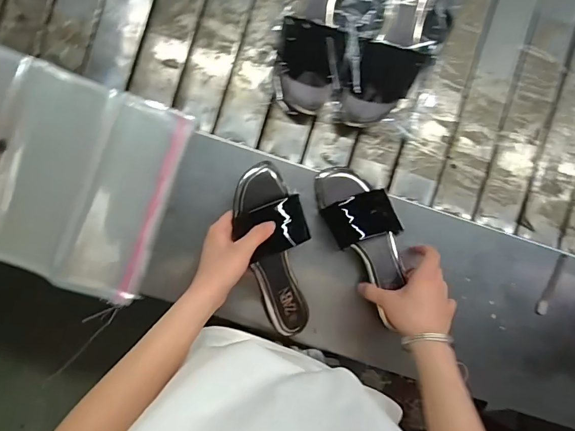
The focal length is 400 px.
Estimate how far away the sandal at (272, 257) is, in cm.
51.1
